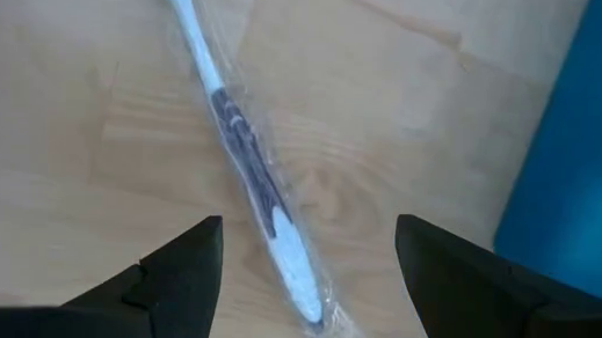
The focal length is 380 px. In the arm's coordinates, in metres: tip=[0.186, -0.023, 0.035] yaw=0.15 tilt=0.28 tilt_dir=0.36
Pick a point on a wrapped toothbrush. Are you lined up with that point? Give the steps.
Wrapped toothbrush: pixel (241, 140)
Going straight down, the gripper lands at: (272, 184)
Gap right in the image ~ -0.011 m
Gap up in the image ~ 0.017 m
Image right, in the arm's axes = (cos(yaw), sin(yaw)) = (cos(0.15), sin(0.15)) = (0.989, 0.149)
Image up, in the arm's axes = (-sin(yaw), cos(yaw)) = (-0.149, 0.989)
Move = gap right * image right + gap up * image up = -0.011 * (0.989, 0.149) + 0.017 * (-0.149, 0.989) = (-0.013, 0.015) m
Goal = tip + move = (0.186, -0.023) + (-0.013, 0.015) = (0.173, -0.008) m
Length of the move = sqrt((-0.013)**2 + 0.015**2) = 0.01985 m
Lined up (within 0.02 m)? 0.01985 < 0.02, so yes
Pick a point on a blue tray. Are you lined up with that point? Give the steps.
Blue tray: pixel (595, 124)
Going straight down, the gripper lands at: (272, 184)
Gap right in the image ~ 0.140 m
Gap up in the image ~ 0.019 m
Image right, in the arm's axes = (cos(yaw), sin(yaw)) = (cos(0.15), sin(0.15)) = (0.989, 0.149)
Image up, in the arm's axes = (-sin(yaw), cos(yaw)) = (-0.149, 0.989)
Move = gap right * image right + gap up * image up = 0.140 * (0.989, 0.149) + 0.019 * (-0.149, 0.989) = (0.136, 0.040) m
Goal = tip + move = (0.186, -0.023) + (0.136, 0.040) = (0.322, 0.017) m
Length of the move = sqrt(0.136**2 + 0.040**2) = 0.142 m
Lined up (within 0.02 m)? 0.142 >= 0.02, so no
